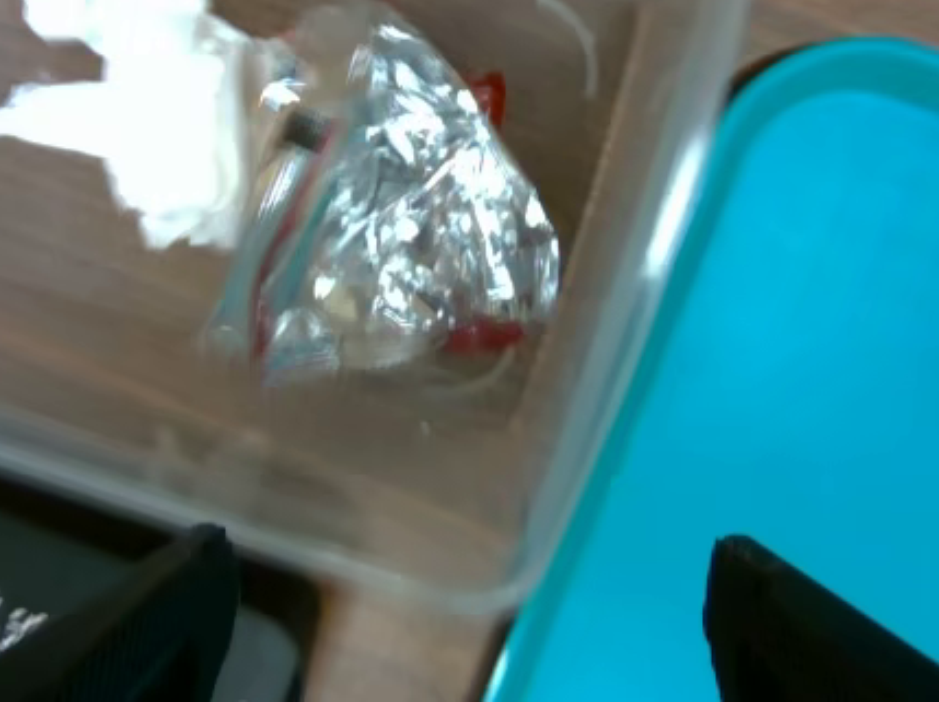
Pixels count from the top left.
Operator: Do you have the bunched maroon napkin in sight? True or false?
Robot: false
